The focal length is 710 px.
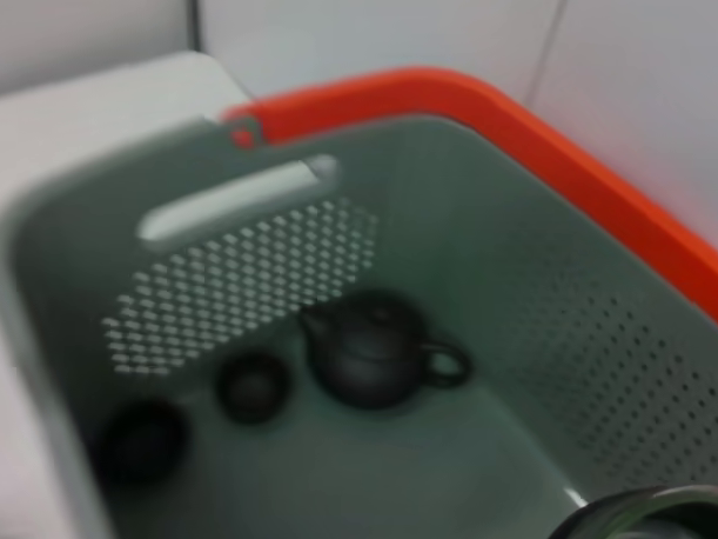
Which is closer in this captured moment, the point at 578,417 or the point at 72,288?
the point at 72,288

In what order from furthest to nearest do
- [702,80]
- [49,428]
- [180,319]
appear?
[180,319] > [702,80] > [49,428]

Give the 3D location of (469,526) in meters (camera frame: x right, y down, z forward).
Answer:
(0.065, 0.152, 0.421)

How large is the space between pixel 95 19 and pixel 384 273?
0.340m

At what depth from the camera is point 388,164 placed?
0.426 meters

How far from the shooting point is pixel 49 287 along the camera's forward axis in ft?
1.081

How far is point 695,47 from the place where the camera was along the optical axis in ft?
0.985

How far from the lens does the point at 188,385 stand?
458mm

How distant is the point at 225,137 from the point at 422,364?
0.618 feet

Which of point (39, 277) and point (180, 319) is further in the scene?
point (180, 319)

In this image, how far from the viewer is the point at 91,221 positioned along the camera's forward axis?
0.332m

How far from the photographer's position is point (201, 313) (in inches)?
16.35

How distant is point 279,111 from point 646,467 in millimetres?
274

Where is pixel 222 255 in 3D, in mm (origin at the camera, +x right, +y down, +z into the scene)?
(-74, -7, 389)

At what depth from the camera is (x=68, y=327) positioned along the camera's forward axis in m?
0.356

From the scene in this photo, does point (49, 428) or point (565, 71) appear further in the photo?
point (565, 71)

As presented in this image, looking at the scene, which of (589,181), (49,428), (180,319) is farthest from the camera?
(180,319)

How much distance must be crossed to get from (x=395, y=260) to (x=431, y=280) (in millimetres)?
30

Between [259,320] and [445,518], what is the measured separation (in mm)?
165

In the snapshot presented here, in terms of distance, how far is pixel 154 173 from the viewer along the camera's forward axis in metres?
0.334

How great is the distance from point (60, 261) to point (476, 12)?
10.07 inches

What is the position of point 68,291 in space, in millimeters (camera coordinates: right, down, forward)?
(-139, 10, 345)

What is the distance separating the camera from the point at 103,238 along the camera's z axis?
0.342 m
